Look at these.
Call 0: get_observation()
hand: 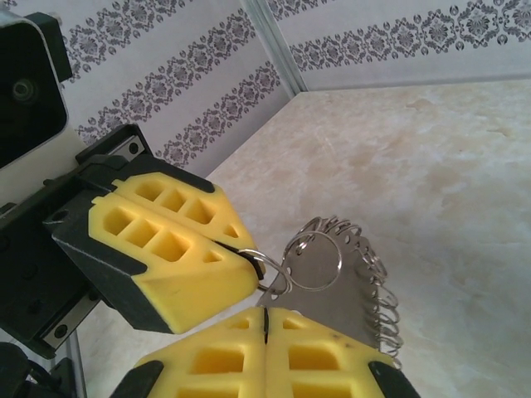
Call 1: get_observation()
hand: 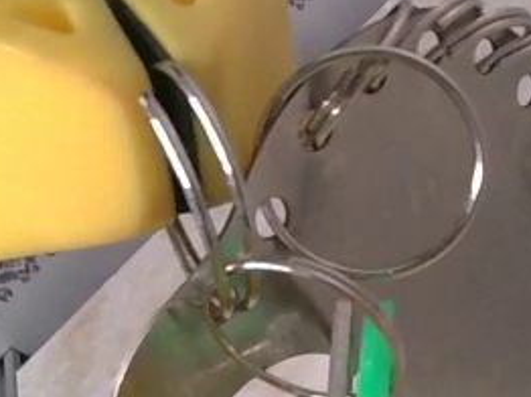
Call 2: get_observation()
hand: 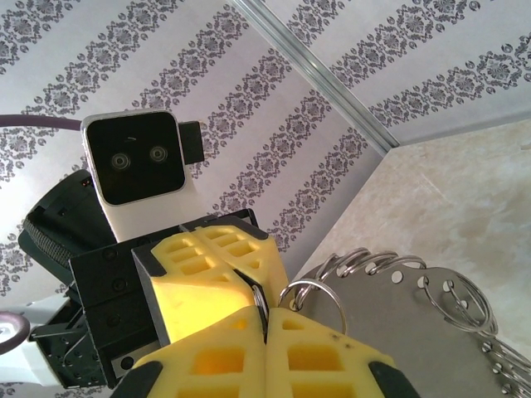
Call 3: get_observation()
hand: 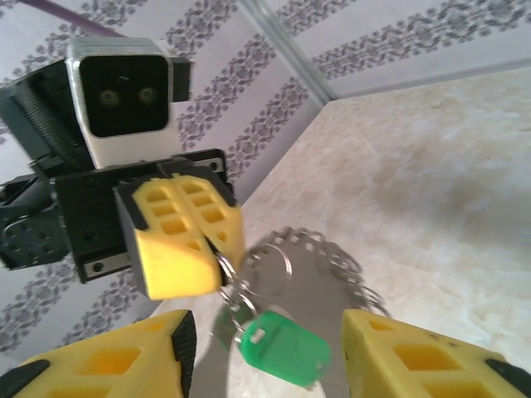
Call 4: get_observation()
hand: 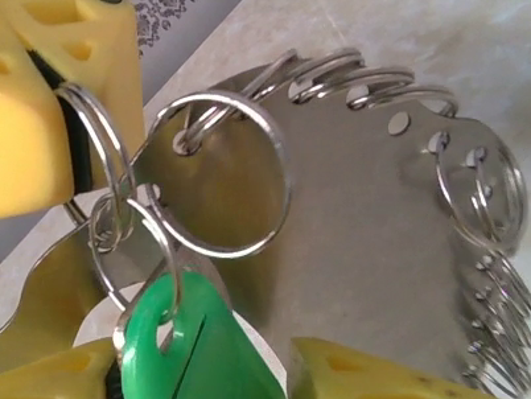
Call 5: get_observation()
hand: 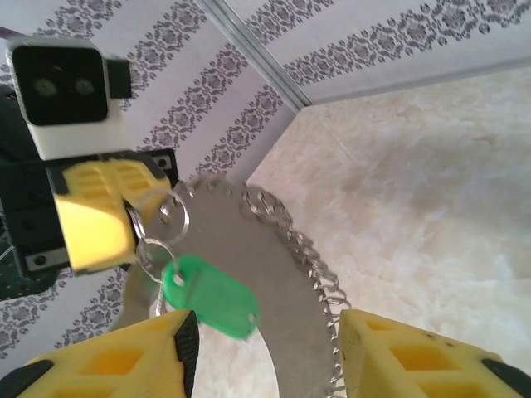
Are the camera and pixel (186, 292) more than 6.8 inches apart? Nope.
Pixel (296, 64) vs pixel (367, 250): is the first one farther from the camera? Yep.
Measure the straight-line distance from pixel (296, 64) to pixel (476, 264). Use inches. The 3D distance between pixel (296, 64) and pixel (476, 264) comes to 24.2 inches.
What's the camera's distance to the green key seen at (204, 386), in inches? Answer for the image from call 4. Measured from the camera, the green key seen at (204, 386) is 3.2 inches away.
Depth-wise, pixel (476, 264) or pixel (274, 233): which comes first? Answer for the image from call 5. Measured from the camera, the closer of pixel (476, 264) and pixel (274, 233) is pixel (274, 233).
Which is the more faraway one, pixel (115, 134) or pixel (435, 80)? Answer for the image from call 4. As for pixel (115, 134) and pixel (435, 80), the farther away is pixel (435, 80).
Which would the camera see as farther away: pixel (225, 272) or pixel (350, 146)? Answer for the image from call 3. Between pixel (225, 272) and pixel (350, 146), the greater distance from the camera belongs to pixel (350, 146).
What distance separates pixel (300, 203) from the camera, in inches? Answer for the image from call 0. Along the camera's viewing axis, pixel (300, 203) is 19.7 inches out.
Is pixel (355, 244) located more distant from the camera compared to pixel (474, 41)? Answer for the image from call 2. Yep.
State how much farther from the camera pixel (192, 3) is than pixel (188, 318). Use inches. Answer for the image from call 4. The distance from the camera to pixel (192, 3) minus the distance to pixel (188, 318) comes out to 26.2 inches.
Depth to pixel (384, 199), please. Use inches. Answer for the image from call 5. The depth of pixel (384, 199) is 16.7 inches.
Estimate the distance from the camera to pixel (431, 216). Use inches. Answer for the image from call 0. From the lens, pixel (431, 216) is about 14.2 inches away.
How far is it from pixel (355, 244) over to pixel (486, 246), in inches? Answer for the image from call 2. distance from pixel (355, 244) to pixel (486, 246) is roughly 10.1 inches
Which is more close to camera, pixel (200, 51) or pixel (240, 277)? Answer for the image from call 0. Of pixel (200, 51) and pixel (240, 277), nearest the camera position is pixel (240, 277).
